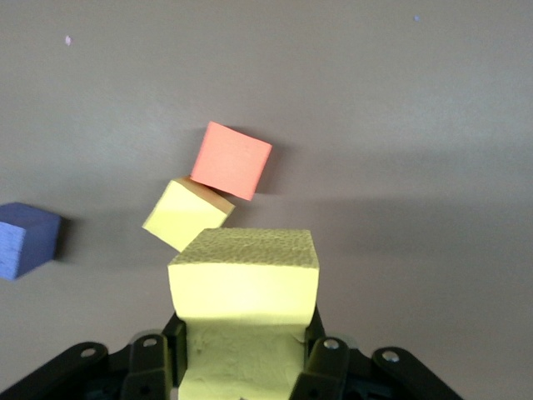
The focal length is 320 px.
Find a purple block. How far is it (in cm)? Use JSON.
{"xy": [28, 228], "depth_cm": 33.5}
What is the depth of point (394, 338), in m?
0.406
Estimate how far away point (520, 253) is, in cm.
38.5
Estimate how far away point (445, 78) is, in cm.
35.2
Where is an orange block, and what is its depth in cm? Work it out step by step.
Location: (231, 157)
Edge pixels: (199, 149), (261, 173)
Size in the image = √((261 - 199)² + (173 - 149)²) = 66 px
True size ≈ 6.3 cm
Distance = focal length × true size / size in the image = 320 × 6.3 / 66 = 30.5 cm
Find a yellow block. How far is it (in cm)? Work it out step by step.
Location: (245, 283)
Edge pixels: (177, 314), (312, 314)
Size in the image = 312 - 177 = 135 px
True size ≈ 5.4 cm
Distance = focal length × true size / size in the image = 320 × 5.4 / 135 = 12.8 cm
